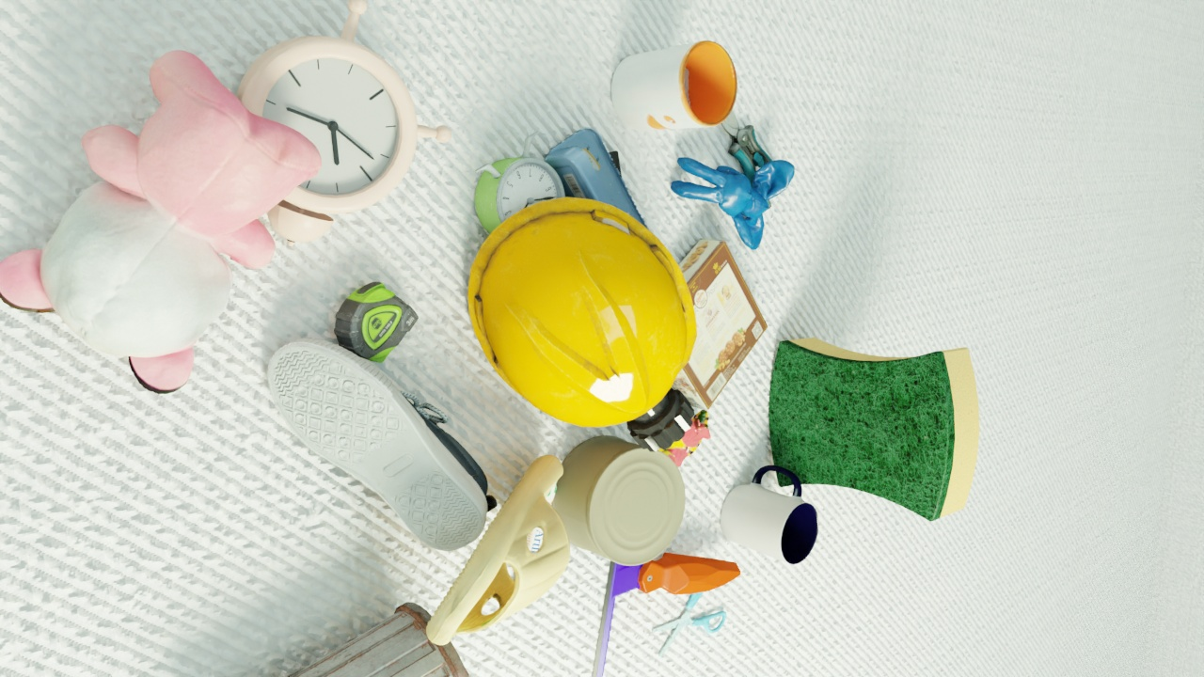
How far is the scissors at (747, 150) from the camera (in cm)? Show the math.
Opposite edges: (726, 118), (760, 168)
Actual span across the view ≈ 7.4 cm
Span in the image = √((760 - 726)² + (168 - 118)²) = 60 px
Focal length ≈ 860 px
Depth = focal length × actual span / span in the image = 860 × 7.4 / 60 = 106.1 cm
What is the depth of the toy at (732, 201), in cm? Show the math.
Opposite edges: (671, 184), (788, 184)
Actual span across the view ≈ 13.7 cm
Span in the image = 788 - 671 = 117 px
Depth = focal length × actual span / span in the image = 860 × 13.7 / 117 = 100.7 cm
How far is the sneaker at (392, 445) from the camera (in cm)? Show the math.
Opposite edges: (279, 347), (478, 536)
Actual span across the view ≈ 23.6 cm
Span in the image = √((478 - 279)² + (536 - 347)²) = 274 px
Depth = focal length × actual span / span in the image = 860 × 23.6 / 274 = 74.1 cm
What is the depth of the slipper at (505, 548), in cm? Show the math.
Opposite edges: (560, 459), (441, 645)
Actual span across the view ≈ 19.8 cm
Span in the image = √((560 - 441)² + (645 - 459)²) = 221 px
Depth = focal length × actual span / span in the image = 860 × 19.8 / 221 = 77.0 cm
